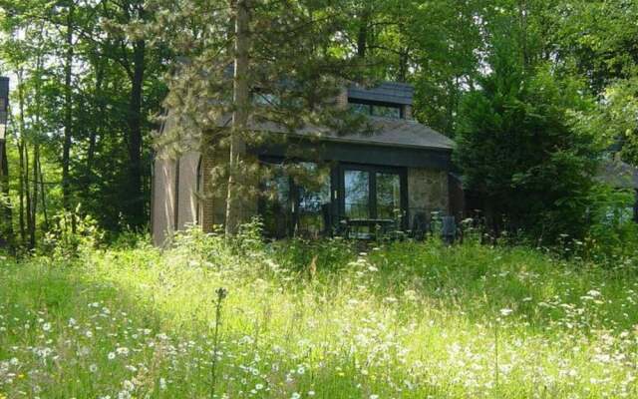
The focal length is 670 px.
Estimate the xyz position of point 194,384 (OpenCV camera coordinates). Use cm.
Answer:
(-74, 111, 400)

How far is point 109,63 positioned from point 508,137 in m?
19.8

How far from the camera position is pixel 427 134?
21.0 m

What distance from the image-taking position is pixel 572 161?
15930mm

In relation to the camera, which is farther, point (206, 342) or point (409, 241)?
point (409, 241)

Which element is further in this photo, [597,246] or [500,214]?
[500,214]

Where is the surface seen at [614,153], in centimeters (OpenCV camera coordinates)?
(873, -137, 1970)

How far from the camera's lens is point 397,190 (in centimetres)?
1906

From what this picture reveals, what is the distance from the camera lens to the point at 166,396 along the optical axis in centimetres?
404

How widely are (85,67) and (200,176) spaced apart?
16.0 meters

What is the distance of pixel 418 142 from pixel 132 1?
52.0 feet

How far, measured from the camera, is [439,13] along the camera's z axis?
94.5ft

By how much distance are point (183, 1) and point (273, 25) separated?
186 centimetres

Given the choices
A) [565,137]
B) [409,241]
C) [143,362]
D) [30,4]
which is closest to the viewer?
[143,362]

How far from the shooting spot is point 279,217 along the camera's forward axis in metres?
16.8

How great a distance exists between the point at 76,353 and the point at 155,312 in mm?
1749

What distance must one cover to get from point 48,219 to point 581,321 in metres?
27.8

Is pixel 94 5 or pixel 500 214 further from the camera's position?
pixel 94 5

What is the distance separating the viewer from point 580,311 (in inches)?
265

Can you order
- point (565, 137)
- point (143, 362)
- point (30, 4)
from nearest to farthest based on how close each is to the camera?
point (143, 362) → point (565, 137) → point (30, 4)

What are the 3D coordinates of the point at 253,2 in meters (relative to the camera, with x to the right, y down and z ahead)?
(-1.32, -3.99, 13.53)

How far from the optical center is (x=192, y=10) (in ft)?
43.6

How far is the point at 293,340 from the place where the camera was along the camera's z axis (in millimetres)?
5629
